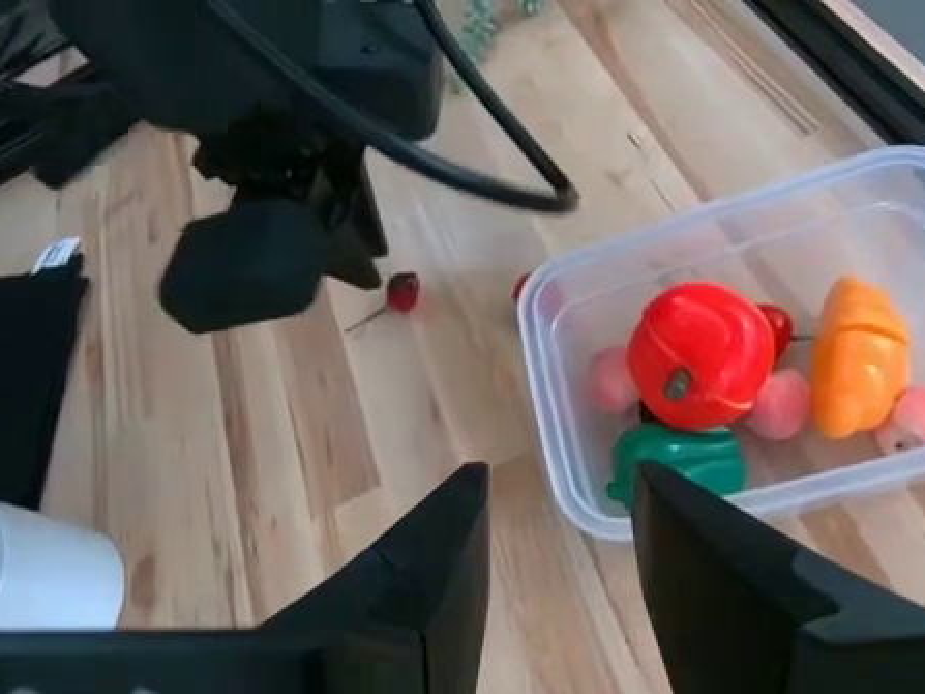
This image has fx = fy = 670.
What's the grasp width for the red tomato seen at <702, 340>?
About 5.2 centimeters.
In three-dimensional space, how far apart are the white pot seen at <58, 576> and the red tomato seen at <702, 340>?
Just about 34.2 centimeters.
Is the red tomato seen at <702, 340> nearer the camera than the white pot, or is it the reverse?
I'd say the red tomato.
